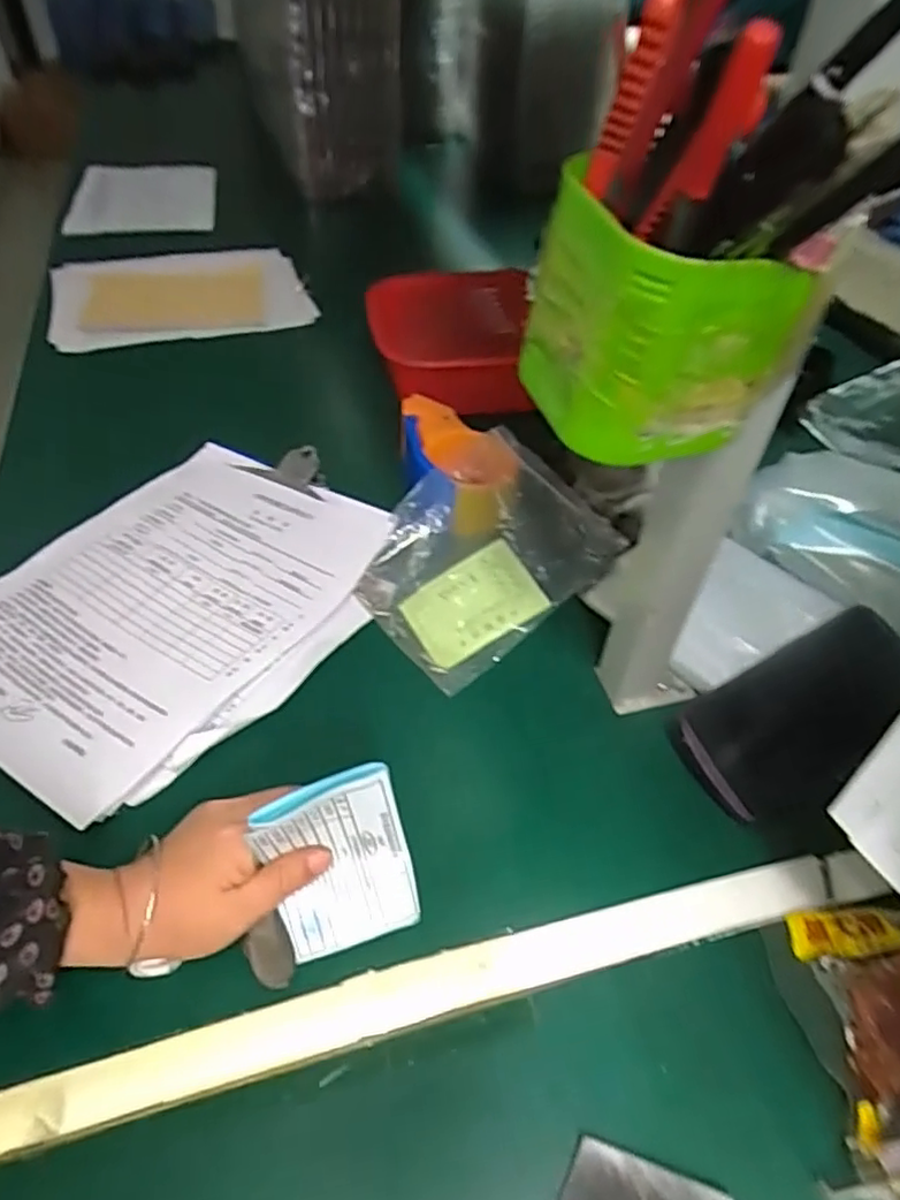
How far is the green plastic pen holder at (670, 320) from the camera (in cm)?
26.9
